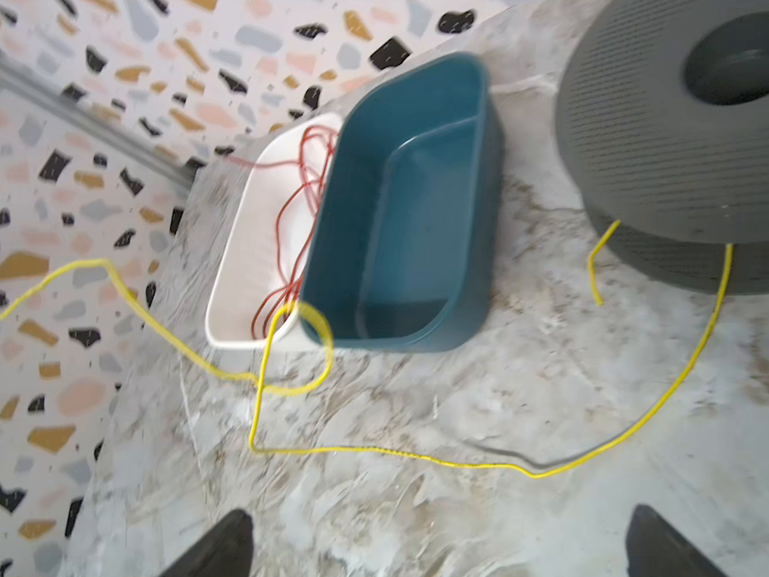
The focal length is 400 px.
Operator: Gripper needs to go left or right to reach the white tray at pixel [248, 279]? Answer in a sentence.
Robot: To center on the white tray, the arm must translate left.
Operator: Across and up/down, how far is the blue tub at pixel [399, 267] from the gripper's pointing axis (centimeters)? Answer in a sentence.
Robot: To line the gripper up with the blue tub at pixel [399, 267] in its own frame, it should move 3.5 cm left and 5.9 cm down.
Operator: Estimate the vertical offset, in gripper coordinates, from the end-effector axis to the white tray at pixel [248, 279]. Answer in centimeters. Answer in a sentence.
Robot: The gripper's vertical error to the white tray at pixel [248, 279], expressed in its own frame, is 10.5 cm down.
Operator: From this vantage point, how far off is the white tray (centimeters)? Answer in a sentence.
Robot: The camera sees the white tray at a depth of 47.1 cm.
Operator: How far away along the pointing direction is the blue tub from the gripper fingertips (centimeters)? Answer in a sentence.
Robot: The forward offset of the blue tub from the gripper's fingertips along the gripper's pointing direction is 29.2 cm.
